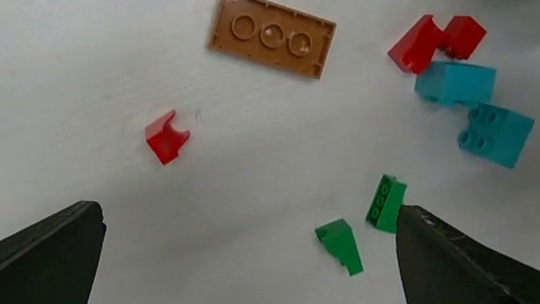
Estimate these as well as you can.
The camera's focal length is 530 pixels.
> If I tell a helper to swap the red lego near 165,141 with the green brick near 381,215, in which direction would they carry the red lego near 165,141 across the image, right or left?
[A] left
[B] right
[B]
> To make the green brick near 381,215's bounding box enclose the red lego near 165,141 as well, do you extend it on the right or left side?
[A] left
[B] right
[A]
